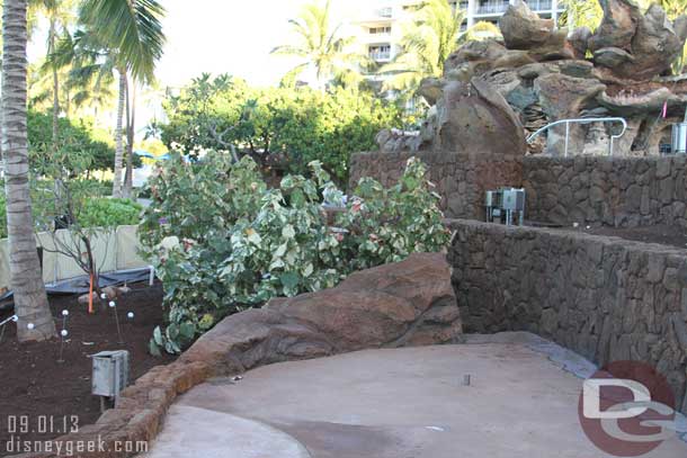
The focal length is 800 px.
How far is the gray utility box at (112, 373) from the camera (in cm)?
618.0
